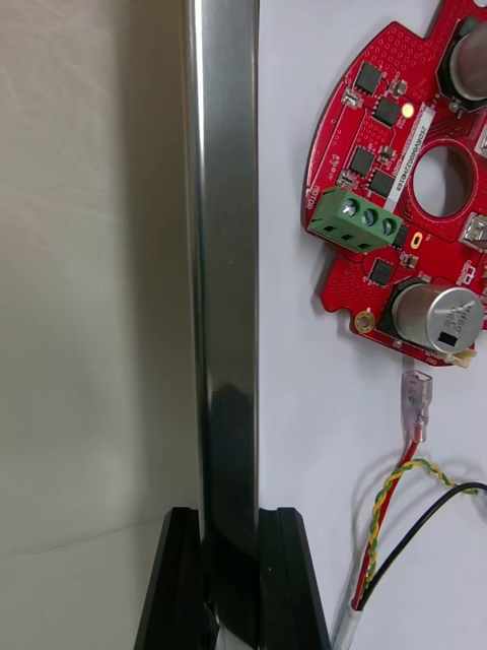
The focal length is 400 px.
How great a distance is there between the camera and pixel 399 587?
0.169 metres

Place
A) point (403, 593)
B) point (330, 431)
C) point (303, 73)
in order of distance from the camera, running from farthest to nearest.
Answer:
point (403, 593) > point (330, 431) > point (303, 73)

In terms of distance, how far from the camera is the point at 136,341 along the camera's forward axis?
0.354 ft

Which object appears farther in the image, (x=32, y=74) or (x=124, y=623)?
(x=124, y=623)

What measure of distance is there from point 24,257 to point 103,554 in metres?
0.089

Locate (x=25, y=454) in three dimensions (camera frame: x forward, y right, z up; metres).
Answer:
(0.106, -0.056, -0.035)

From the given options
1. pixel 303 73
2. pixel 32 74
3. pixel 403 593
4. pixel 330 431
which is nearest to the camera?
pixel 32 74

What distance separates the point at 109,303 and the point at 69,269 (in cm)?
1.3

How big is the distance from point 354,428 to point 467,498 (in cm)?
7.4

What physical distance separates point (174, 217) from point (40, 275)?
3.6 cm

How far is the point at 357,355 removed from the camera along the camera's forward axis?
13.4 cm

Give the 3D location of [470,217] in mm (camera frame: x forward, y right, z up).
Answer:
(131, 77, 35)

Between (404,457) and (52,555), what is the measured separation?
0.406 feet

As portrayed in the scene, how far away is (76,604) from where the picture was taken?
119 millimetres

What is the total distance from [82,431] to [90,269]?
44mm

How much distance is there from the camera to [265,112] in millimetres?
106

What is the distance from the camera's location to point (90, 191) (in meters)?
0.096

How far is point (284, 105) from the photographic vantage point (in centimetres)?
10.7

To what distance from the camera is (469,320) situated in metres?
0.120

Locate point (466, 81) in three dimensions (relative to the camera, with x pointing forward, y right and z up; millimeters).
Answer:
(116, 68, 71)

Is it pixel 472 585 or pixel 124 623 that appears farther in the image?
pixel 472 585

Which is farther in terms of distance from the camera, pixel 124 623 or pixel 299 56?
pixel 124 623

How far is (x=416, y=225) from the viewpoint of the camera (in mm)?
126
